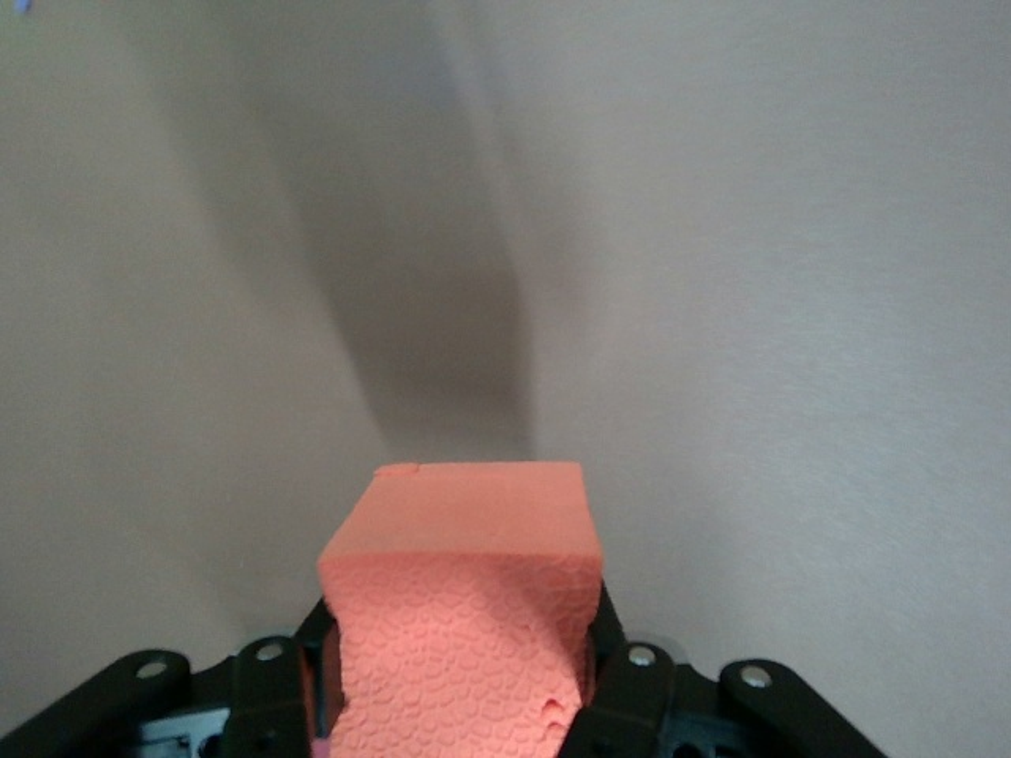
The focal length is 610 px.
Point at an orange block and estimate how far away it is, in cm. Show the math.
Location: (462, 567)
Edges: (332, 610), (594, 610)
Size in pixels = 594 - 332 = 262 px
Physical size ≈ 5.5 cm
Depth = focal length × physical size / size in pixels = 610 × 5.5 / 262 = 12.8 cm
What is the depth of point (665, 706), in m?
0.099
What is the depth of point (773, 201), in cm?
20.3
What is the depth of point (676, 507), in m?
0.249
